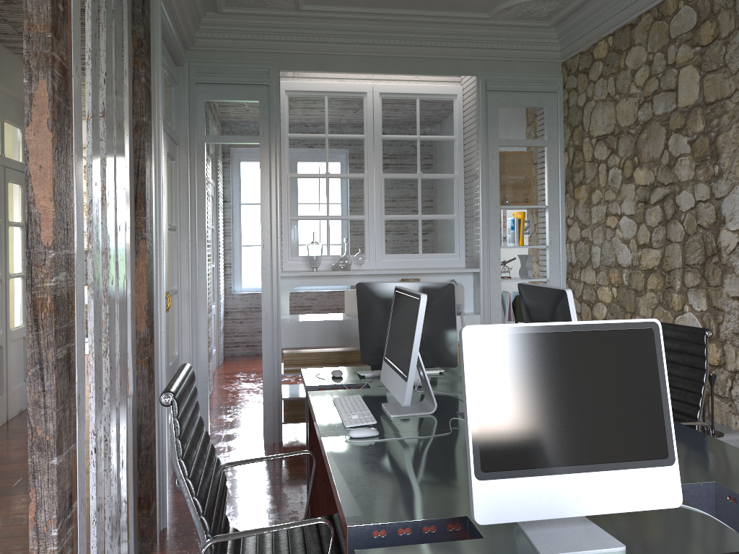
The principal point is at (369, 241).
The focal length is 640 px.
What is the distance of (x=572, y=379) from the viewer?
1.43 meters

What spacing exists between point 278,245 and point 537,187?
2.29 metres

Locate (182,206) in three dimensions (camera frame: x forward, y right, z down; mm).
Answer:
(4320, -1266, -234)

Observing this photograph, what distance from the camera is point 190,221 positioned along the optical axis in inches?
175

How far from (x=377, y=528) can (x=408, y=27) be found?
3.82 metres

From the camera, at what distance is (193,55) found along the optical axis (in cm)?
449

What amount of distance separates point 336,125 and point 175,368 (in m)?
2.18

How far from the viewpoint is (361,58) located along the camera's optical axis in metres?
4.68

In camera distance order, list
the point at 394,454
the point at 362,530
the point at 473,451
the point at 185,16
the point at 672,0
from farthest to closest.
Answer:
1. the point at 185,16
2. the point at 672,0
3. the point at 394,454
4. the point at 362,530
5. the point at 473,451

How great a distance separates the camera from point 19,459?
427cm

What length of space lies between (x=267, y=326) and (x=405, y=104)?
2049mm

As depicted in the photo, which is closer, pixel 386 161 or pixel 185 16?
pixel 185 16

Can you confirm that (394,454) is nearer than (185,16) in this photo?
Yes

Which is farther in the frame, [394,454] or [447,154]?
[447,154]

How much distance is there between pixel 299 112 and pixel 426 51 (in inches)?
42.3

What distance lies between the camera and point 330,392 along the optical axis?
9.50ft

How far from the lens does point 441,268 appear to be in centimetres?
487

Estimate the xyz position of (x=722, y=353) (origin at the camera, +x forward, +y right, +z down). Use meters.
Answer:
(3.25, 1.79, 0.57)

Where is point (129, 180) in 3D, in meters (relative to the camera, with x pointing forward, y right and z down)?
(2.74, -1.03, -0.26)

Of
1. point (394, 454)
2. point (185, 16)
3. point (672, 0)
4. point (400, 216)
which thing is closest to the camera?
point (394, 454)

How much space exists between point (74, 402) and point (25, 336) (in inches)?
175

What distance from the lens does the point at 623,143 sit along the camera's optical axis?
4103 mm

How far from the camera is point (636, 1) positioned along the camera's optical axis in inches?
152
